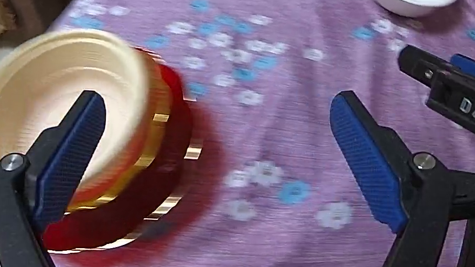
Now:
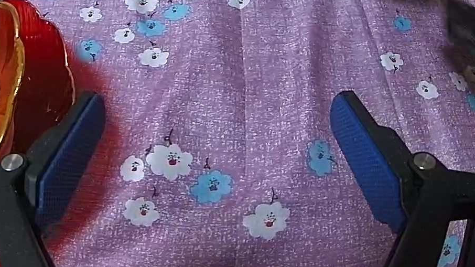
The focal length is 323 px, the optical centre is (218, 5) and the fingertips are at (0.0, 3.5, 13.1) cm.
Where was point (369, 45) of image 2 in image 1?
[416, 88]
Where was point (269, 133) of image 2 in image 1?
[337, 153]
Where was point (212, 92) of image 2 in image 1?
[294, 123]
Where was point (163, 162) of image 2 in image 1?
[259, 174]
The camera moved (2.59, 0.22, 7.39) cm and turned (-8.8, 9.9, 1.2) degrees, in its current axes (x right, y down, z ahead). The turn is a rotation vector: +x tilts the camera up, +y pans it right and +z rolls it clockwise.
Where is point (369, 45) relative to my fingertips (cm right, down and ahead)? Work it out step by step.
Match in image 1: (416, 88)
Lens distortion: too large to triangulate
Depth: about 24.2 cm
Right of the camera: about 12.4 cm
Down from the camera: about 3.3 cm
Offset = (right, down, depth) - fingertips = (12.4, 3.3, 24.2) - (0.0, 3.5, 13.1) = (12.4, -0.2, 11.1) cm
Between the fingers? no
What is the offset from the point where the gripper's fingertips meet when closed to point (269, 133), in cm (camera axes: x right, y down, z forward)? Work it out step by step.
Match in image 1: (337, 153)
Lens distortion: too large to triangulate
Depth: about 19.3 cm
Right of the camera: about 3.2 cm
Down from the camera: about 8.2 cm
Offset = (right, down, depth) - fingertips = (3.2, 8.2, 19.3) - (0.0, 3.5, 13.1) = (3.2, 4.7, 6.2) cm
Between the fingers? no
